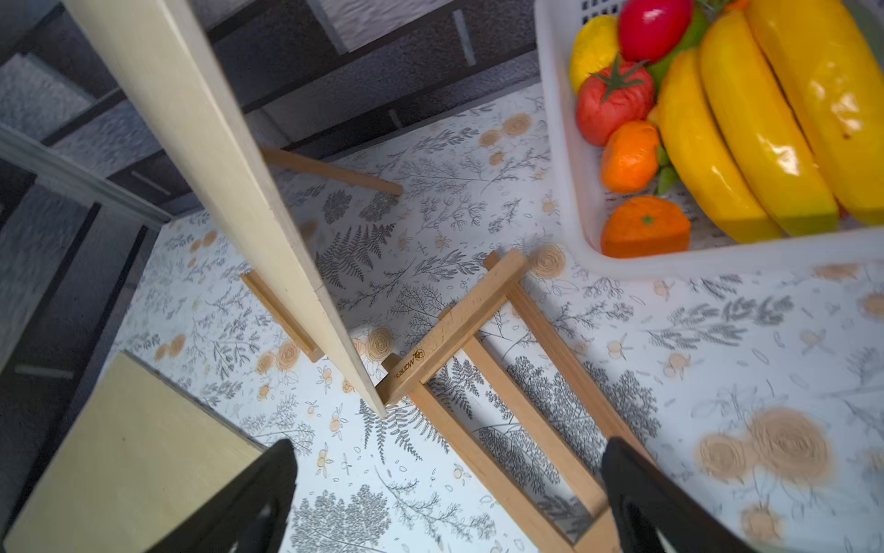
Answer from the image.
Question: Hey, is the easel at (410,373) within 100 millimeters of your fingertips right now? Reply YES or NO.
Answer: NO

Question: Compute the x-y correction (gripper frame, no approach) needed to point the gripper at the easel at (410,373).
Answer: 37 millimeters left; 119 millimeters down

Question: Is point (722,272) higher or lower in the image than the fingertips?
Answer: higher

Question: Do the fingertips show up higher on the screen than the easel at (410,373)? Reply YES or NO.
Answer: NO

